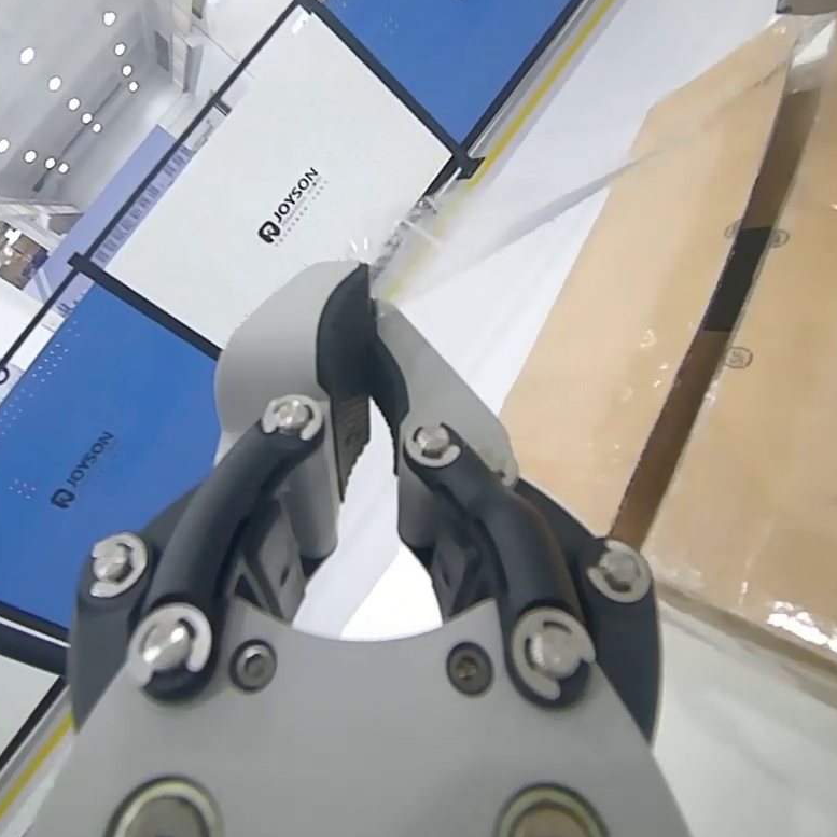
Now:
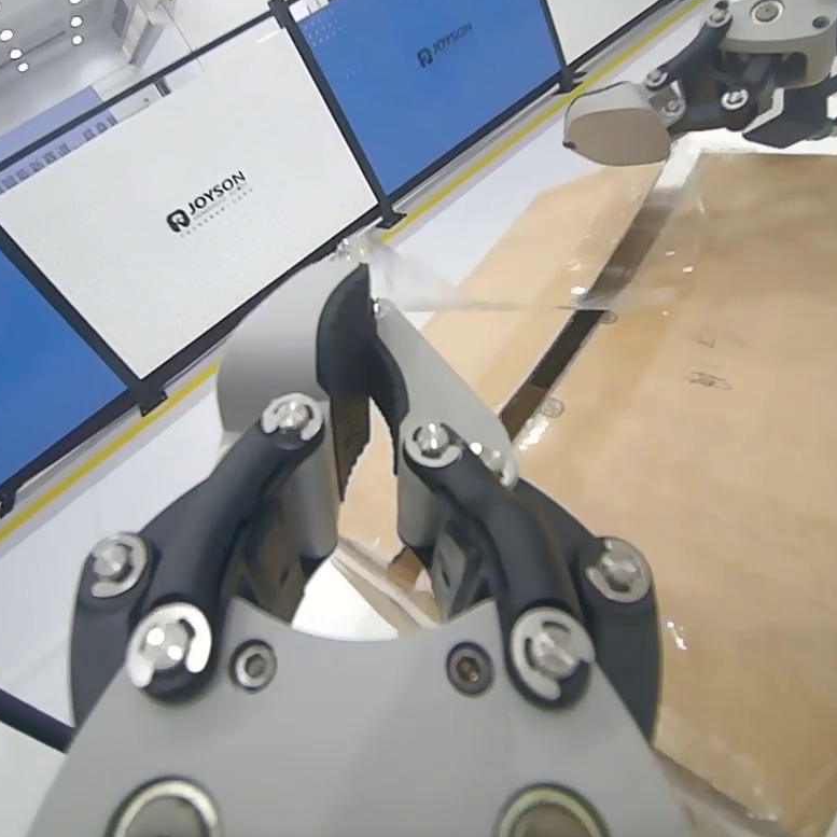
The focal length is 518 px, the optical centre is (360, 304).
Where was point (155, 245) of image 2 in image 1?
[257, 260]
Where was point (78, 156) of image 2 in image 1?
[170, 196]
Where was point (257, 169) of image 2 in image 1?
[327, 160]
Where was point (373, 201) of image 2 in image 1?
[447, 155]
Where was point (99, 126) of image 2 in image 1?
[179, 161]
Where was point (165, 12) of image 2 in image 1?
[200, 32]
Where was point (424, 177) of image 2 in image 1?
[493, 113]
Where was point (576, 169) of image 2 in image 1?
[660, 52]
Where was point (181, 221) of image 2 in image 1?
[272, 231]
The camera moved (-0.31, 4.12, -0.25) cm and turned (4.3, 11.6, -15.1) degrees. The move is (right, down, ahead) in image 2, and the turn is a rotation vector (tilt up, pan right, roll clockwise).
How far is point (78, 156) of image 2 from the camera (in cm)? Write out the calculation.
In image 1: (170, 196)
Lens distortion: small
Corrected for the turn = (170, 196) rotated by (-4.3, -11.6, 15.1) degrees = (80, 164)
Shift in y = 164 - 156 = 8 px, too small to triangulate
Depth ≈ 199.9 cm
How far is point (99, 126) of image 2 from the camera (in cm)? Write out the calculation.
In image 1: (179, 161)
Lens distortion: small
Corrected for the turn = (179, 161) rotated by (-4.3, -11.6, 15.1) degrees = (101, 132)
Shift in y = 132 - 126 = 6 px, too small to triangulate
Depth ≈ 206.1 cm
